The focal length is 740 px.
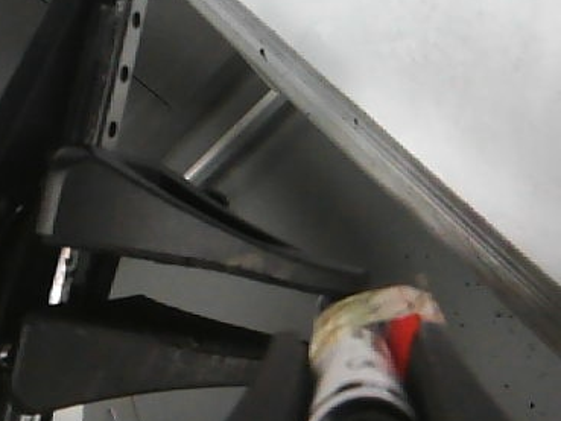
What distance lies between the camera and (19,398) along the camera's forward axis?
0.174 m

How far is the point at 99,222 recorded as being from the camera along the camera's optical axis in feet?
0.562

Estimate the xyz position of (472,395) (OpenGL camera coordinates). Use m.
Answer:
(0.022, -0.022, -0.087)

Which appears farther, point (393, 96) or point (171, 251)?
point (393, 96)

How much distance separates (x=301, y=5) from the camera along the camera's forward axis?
305 mm

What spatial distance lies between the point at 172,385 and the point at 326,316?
5.8cm

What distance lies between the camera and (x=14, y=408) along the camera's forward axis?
0.177m

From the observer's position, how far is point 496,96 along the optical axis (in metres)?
0.237

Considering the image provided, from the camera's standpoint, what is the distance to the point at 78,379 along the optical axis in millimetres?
173

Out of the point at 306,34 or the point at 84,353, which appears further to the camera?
the point at 306,34

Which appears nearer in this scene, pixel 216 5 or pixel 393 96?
pixel 393 96

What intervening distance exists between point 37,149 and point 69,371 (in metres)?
0.055

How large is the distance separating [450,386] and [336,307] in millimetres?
42

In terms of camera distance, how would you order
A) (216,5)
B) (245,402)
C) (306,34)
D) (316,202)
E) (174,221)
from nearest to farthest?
(245,402), (174,221), (306,34), (216,5), (316,202)

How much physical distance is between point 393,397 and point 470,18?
6.98 inches

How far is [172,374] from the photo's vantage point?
17.1 centimetres

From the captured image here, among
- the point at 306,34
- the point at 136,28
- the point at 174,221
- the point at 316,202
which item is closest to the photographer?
the point at 174,221

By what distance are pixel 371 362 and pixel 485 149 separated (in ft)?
0.545

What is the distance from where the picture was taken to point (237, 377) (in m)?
0.170

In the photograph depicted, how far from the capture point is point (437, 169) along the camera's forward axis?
0.268m

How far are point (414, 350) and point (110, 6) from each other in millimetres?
136

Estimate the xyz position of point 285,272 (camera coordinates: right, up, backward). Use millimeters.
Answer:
(1, -14, -165)

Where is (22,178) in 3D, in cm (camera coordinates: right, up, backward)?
(-6.2, 0.8, -18.6)
